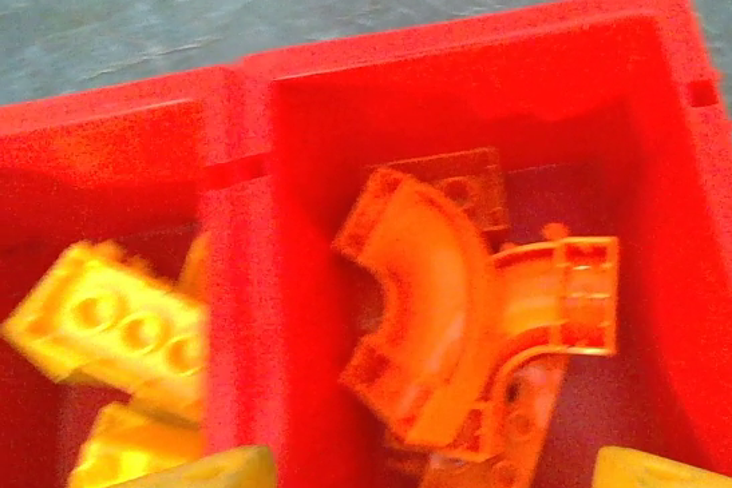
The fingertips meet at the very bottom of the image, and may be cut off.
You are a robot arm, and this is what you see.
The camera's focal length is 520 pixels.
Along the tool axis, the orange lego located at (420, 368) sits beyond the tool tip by 5.0 centimeters.
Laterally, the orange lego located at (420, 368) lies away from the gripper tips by 0.4 centimeters left.
